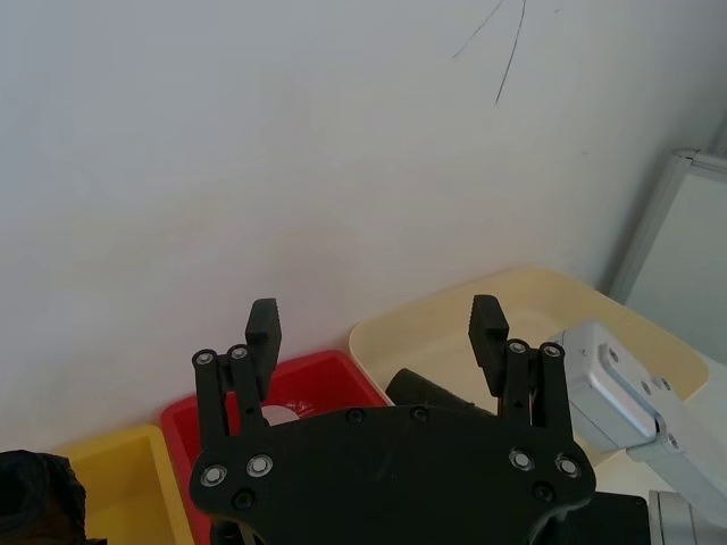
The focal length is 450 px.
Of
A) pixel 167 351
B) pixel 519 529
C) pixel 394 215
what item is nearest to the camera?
pixel 519 529

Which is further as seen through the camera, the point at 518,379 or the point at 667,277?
the point at 667,277

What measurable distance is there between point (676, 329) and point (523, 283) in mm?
383

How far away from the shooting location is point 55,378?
0.314m

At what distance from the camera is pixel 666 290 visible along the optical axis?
79.9cm

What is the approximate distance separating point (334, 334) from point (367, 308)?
0.047 meters

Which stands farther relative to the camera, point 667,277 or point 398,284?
point 667,277

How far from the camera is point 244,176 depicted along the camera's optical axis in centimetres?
33.5

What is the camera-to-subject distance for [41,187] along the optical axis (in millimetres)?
259

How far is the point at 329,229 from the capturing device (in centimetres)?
41.2

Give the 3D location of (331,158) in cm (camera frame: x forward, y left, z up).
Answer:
(37.3, 2.6, 9.7)

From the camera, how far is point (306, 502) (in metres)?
0.099

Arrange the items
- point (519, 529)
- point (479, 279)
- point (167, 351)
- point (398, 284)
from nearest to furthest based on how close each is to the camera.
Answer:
point (519, 529)
point (167, 351)
point (398, 284)
point (479, 279)

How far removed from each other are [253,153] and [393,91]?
13.3cm

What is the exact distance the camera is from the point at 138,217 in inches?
11.87

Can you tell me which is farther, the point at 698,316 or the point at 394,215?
the point at 698,316

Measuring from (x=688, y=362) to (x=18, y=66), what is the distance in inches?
24.88

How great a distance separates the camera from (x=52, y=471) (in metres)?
0.235

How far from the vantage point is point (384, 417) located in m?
0.118

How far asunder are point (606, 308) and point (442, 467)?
56.5cm

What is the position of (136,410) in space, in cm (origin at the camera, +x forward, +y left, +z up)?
(37.1, 18.9, -11.4)

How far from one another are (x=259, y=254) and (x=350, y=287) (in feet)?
0.397

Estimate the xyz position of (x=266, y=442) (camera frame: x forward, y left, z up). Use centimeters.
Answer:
(11.3, 2.4, -4.3)
